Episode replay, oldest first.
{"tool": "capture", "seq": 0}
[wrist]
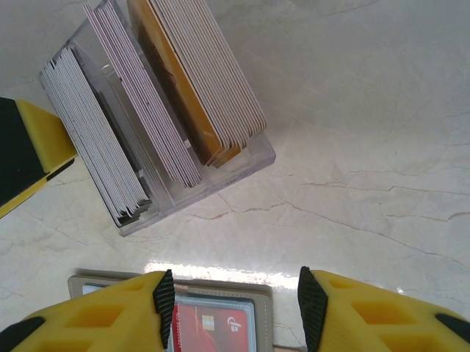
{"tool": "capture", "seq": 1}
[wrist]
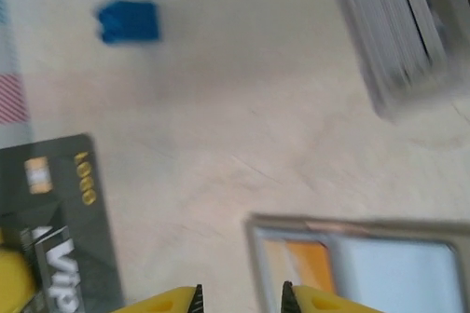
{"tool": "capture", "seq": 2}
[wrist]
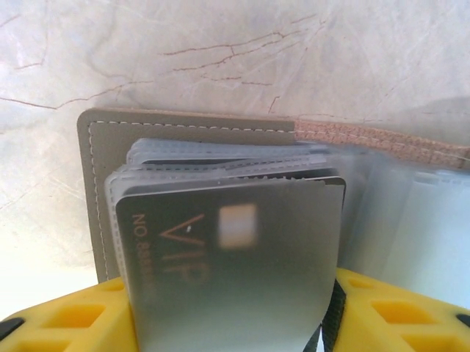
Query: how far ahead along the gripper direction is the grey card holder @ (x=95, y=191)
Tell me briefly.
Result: Close to 8 millimeters.
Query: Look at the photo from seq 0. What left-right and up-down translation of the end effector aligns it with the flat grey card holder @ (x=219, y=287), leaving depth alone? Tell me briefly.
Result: The move is 10 millimeters left and 87 millimeters down.
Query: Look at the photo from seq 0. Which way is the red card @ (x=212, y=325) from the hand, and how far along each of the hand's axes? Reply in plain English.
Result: 15 millimeters left, 105 millimeters down and 63 millimeters forward in the gripper frame.
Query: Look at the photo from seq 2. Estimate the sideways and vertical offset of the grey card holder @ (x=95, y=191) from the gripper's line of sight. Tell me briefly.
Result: 42 millimeters left and 30 millimeters up in the gripper's frame.
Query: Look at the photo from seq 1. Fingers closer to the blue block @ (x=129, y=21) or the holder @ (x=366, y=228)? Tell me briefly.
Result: I'd say the holder.
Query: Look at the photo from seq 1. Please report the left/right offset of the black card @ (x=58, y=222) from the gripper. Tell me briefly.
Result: About 59 millimeters left.
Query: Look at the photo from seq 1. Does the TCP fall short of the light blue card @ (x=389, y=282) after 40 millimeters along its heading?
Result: yes
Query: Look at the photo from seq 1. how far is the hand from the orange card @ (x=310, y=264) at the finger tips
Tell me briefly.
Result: The orange card @ (x=310, y=264) is 166 millimeters away.
